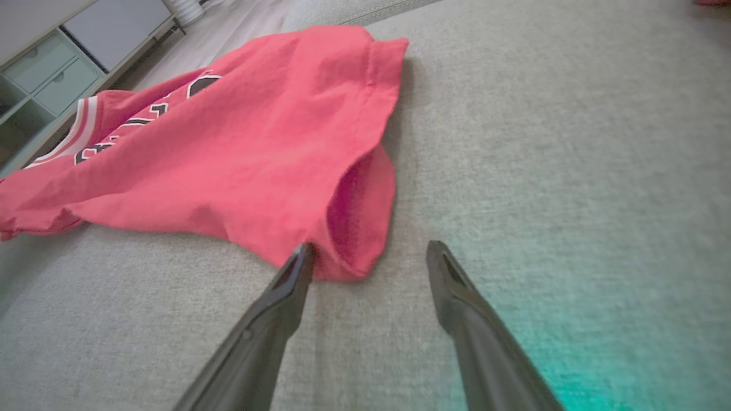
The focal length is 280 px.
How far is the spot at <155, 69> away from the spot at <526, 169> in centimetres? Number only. 274.6
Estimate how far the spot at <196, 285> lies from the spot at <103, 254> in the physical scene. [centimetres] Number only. 9.2
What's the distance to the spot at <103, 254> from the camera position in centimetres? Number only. 16.4
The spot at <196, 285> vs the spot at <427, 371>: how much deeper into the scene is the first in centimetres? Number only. 4.5
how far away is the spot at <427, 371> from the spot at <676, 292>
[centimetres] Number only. 7.0
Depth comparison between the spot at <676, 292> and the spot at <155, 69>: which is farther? spot at <155, 69>
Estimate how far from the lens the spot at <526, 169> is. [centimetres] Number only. 10.3
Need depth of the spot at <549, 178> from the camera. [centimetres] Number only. 9.9
